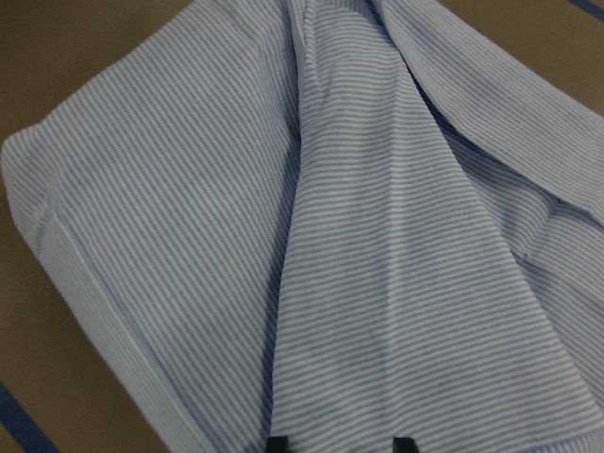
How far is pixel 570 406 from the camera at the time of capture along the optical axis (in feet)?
0.551

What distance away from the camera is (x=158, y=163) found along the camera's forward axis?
0.177m

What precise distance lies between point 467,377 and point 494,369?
0.039 feet

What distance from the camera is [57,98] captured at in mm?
247

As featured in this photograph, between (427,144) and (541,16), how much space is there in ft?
0.508

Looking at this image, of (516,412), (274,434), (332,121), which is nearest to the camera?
(274,434)

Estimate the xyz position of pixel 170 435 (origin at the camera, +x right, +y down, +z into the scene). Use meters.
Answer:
(-0.047, 0.074, 0.154)

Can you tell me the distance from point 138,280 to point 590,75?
0.282m

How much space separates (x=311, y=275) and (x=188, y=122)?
82 millimetres

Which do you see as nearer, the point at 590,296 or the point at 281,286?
the point at 281,286

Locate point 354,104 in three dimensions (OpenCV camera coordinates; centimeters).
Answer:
(2.3, -5.5, 20.0)

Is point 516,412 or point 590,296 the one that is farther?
point 590,296

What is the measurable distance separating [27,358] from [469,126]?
0.242 meters

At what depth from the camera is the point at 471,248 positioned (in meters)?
0.189

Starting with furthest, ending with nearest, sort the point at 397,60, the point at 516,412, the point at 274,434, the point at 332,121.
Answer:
the point at 397,60 > the point at 332,121 > the point at 516,412 > the point at 274,434

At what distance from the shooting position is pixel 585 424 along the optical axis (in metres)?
0.167

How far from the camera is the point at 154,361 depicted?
0.511 feet

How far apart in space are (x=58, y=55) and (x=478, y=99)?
0.803 ft

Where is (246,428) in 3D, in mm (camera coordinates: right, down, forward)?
(-19, 70, 151)

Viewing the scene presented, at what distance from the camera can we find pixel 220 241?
170 millimetres

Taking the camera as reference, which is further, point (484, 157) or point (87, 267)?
point (484, 157)

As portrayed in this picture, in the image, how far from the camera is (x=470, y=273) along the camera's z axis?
0.184m

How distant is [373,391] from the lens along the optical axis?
158 mm
